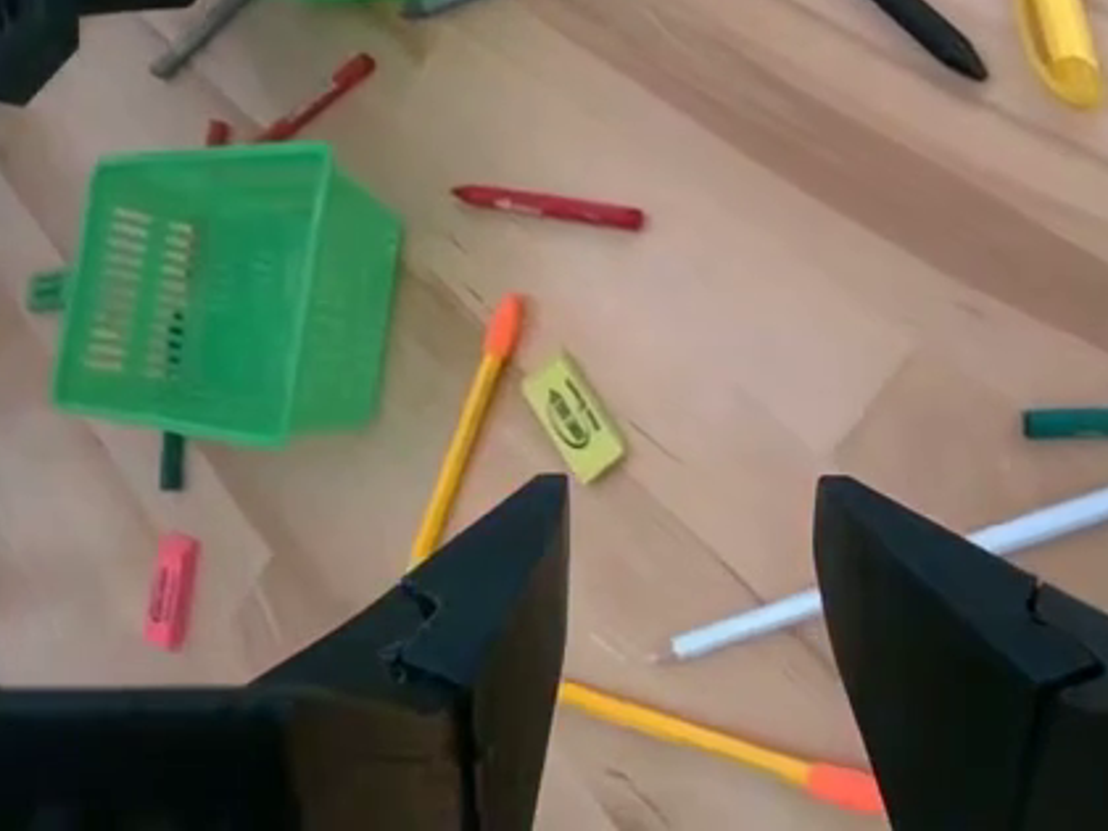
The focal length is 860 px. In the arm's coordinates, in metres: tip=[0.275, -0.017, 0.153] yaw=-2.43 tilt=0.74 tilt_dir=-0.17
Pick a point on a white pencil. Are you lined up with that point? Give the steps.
White pencil: at (1067, 518)
Going straight down, the gripper lands at: (939, 517)
Gap right in the image: about 0.033 m
Gap up in the image: about -0.001 m
Image right, in the arm's axes = (cos(yaw), sin(yaw)) = (cos(-2.43), sin(-2.43)) = (-0.757, -0.653)
Image up, in the arm's axes = (-sin(yaw), cos(yaw)) = (0.653, -0.757)
Move = gap right * image right + gap up * image up = 0.033 * (-0.757, -0.653) + (-0.001) * (0.653, -0.757) = (-0.026, -0.021) m
Goal = tip + move = (0.275, -0.017) + (-0.026, -0.021) = (0.249, -0.038) m
Distance to move = sqrt((-0.026)^2 + (-0.021)^2) = 0.033 m
Lined up (within 0.02 m)? 0.033 >= 0.02, so no
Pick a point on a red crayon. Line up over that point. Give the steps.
Red crayon: at (550, 209)
Going straight down, the gripper lands at: (939, 517)
Gap right in the image: about -0.131 m
Gap up in the image: about 0.114 m
Image right, in the arm's axes = (cos(yaw), sin(yaw)) = (cos(-2.43), sin(-2.43)) = (-0.757, -0.653)
Image up, in the arm's axes = (-sin(yaw), cos(yaw)) = (0.653, -0.757)
Move = gap right * image right + gap up * image up = -0.131 * (-0.757, -0.653) + 0.114 * (0.653, -0.757) = (0.174, -0.001) m
Goal = tip + move = (0.275, -0.017) + (0.174, -0.001) = (0.449, -0.018) m
Distance to move = sqrt(0.174^2 + (-0.001)^2) = 0.174 m
Lined up before the move (within 0.02 m)? 0.174 >= 0.02, so no
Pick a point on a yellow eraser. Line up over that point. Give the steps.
Yellow eraser: at (571, 418)
Going straight down, the gripper lands at: (939, 517)
Gap right in the image: about -0.121 m
Gap up in the image: about 0.036 m
Image right, in the arm's axes = (cos(yaw), sin(yaw)) = (cos(-2.43), sin(-2.43)) = (-0.757, -0.653)
Image up, in the arm's axes = (-sin(yaw), cos(yaw)) = (0.653, -0.757)
Move = gap right * image right + gap up * image up = -0.121 * (-0.757, -0.653) + 0.036 * (0.653, -0.757) = (0.115, 0.052) m
Goal = tip + move = (0.275, -0.017) + (0.115, 0.052) = (0.390, 0.035) m
Distance to move = sqrt(0.115^2 + 0.052^2) = 0.126 m
Lined up before the move (within 0.02 m)? 0.126 >= 0.02, so no
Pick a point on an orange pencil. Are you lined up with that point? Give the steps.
Orange pencil: at (465, 433)
Going straight down, the gripper lands at: (939, 517)
Gap right in the image: about -0.167 m
Gap up in the image: about 0.032 m
Image right, in the arm's axes = (cos(yaw), sin(yaw)) = (cos(-2.43), sin(-2.43)) = (-0.757, -0.653)
Image up, in the arm's axes = (-sin(yaw), cos(yaw)) = (0.653, -0.757)
Move = gap right * image right + gap up * image up = -0.167 * (-0.757, -0.653) + 0.032 * (0.653, -0.757) = (0.147, 0.085) m
Goal = tip + move = (0.275, -0.017) + (0.147, 0.085) = (0.422, 0.068) m
Distance to move = sqrt(0.147^2 + 0.085^2) = 0.170 m
Lined up (within 0.02 m)? 0.170 >= 0.02, so no
